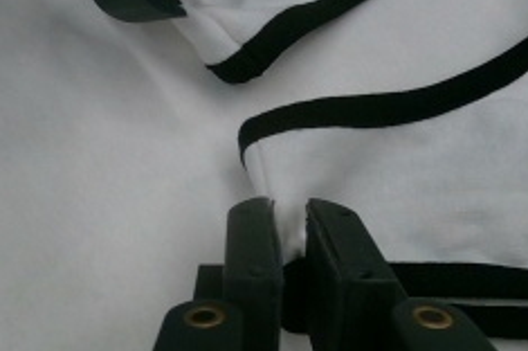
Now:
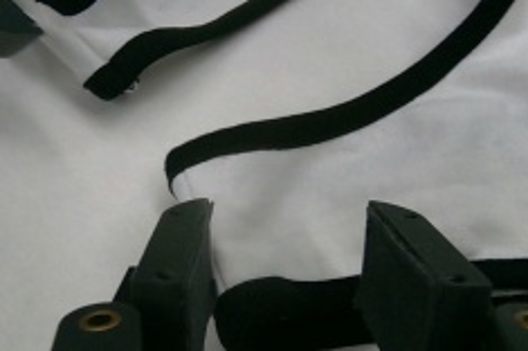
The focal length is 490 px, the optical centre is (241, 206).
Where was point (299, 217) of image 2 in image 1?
[363, 199]
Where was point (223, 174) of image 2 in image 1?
[296, 147]
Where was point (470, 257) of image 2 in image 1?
[525, 263]
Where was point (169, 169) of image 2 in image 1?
[242, 138]
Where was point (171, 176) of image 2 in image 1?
[244, 145]
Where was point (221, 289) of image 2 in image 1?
[281, 260]
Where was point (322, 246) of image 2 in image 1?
[383, 232]
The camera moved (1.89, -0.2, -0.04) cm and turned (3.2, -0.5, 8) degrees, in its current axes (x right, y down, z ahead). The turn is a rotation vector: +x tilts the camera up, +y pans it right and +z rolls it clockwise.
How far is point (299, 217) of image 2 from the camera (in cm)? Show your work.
Same point in image 1: (363, 199)
Lens distortion: small
With the camera's turn undone = (363, 199) rotated by (-3.2, 0.5, -8) degrees = (367, 209)
Disparity in x = 367 - 299 = 68 px
Pixels from centre = 367 - 241 = 126 px
Depth = (focal length * move right - pixels from centre * move ahead) / disparity = (490 * 1.89 - 126 * (-0.04)) / 68 = (926.1 - (-5.04)) / 68 = 931.14 / 68 = 13.7 cm
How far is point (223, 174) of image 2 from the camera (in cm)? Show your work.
Same point in image 1: (296, 147)
Lens distortion: small
With the camera's turn undone = (296, 147) rotated by (-3.2, 0.5, -8) degrees = (293, 167)
Disparity in x = 293 - 223 = 70 px
Pixels from centre = 293 - 241 = 52 px
Depth = (focal length * move right - pixels from centre * move ahead) / disparity = (490 * 1.89 - 52 * (-0.04)) / 70 = (926.1 - (-2.08)) / 70 = 928.18 / 70 = 13.3 cm
